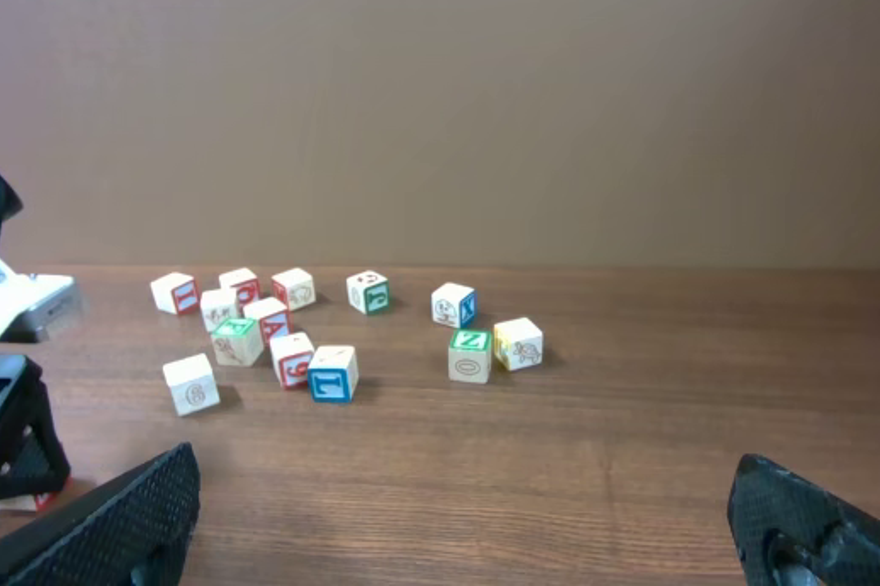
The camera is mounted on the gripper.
(1) Are the fingertips left or right of the pale cube located at (189, 374) from this viewpoint?
Solution: Right.
(2) is the bee cube located at (238, 340) close enough for the fingertips if they can only reach 8 in?
Solution: No.
(3) To avoid the blue-edged cube located at (332, 367), does the gripper go right or left?
Solution: Right.
